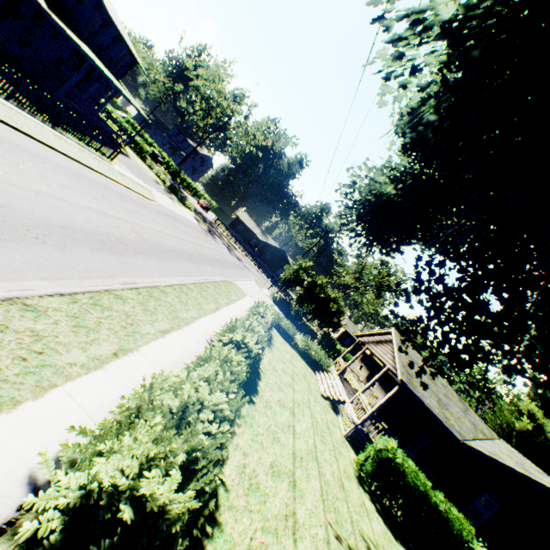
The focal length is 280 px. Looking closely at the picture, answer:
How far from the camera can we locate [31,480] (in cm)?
335

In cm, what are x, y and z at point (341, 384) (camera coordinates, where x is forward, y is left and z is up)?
(2075, -503, -827)

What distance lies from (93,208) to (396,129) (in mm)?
11994

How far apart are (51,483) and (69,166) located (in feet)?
46.7

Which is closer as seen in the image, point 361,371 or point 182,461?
point 182,461

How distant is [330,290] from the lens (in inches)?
1423

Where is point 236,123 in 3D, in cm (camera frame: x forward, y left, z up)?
(5303, 737, 2925)

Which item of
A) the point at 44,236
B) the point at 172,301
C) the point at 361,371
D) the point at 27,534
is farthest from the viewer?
the point at 361,371

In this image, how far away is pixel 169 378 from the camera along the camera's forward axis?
20.7 ft

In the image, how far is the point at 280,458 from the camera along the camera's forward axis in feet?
27.6

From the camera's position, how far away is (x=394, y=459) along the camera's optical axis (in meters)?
11.8

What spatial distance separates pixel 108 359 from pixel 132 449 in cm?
275

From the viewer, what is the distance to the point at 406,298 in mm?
7840

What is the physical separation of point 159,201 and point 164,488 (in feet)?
81.4

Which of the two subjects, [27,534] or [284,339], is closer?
[27,534]

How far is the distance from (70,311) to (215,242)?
28.0 meters

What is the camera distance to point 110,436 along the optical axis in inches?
167

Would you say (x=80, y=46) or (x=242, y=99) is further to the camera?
(x=242, y=99)

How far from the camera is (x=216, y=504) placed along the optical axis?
531 cm

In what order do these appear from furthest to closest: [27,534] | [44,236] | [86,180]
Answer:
[86,180] → [44,236] → [27,534]

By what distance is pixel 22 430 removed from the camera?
366 cm

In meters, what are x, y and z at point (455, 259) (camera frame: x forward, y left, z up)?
(8.60, -5.63, 0.50)

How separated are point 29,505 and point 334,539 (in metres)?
7.78
